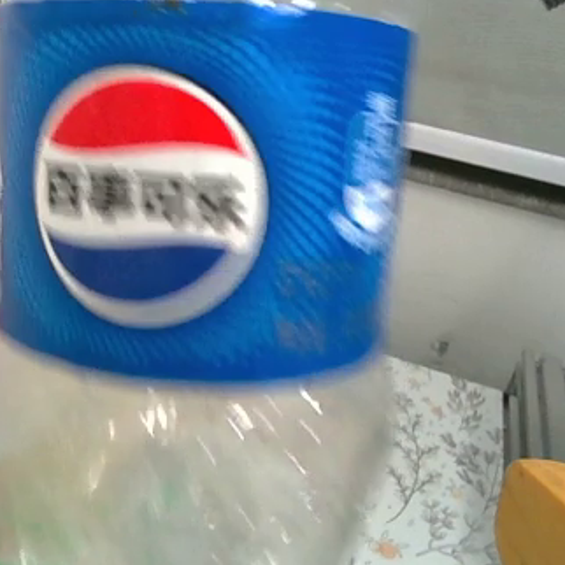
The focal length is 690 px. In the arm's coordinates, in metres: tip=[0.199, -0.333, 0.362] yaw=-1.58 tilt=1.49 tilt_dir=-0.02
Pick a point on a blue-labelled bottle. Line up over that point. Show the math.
Blue-labelled bottle: pixel (199, 190)
Where the gripper would land: below the image
Error right in the image ≈ -0.009 m
Error up in the image ≈ 0.003 m
Image right, in the arm's axes = (cos(yaw), sin(yaw)) = (cos(-1.58), sin(-1.58)) = (-0.009, -1.000)
Image up, in the arm's axes = (-sin(yaw), cos(yaw)) = (1.000, -0.009)
Move = error right × image right + error up × image up = -0.009 × (-0.009, -1.000) + 0.003 × (1.000, -0.009) = (0.003, 0.009) m
New position = tip + move = (0.199, -0.333) + (0.003, 0.009) = (0.202, -0.324) m
Distance to move = √(0.003² + 0.009²) = 0.009 m
Already lined up (within 0.02 m)? 0.009 < 0.02, so yes
